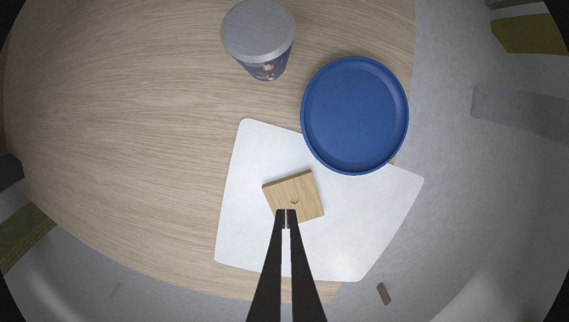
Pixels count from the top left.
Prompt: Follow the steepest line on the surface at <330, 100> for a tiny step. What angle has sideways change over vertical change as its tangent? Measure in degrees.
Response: 90°.

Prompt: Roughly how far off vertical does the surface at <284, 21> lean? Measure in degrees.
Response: 90°.

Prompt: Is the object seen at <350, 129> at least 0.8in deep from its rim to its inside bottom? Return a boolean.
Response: False

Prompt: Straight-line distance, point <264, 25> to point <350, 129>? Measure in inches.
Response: 7.6in.

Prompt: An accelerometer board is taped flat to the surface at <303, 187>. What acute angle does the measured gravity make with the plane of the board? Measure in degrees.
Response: 90°.

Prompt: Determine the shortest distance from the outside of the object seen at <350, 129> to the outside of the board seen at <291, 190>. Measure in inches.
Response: 0.7in.

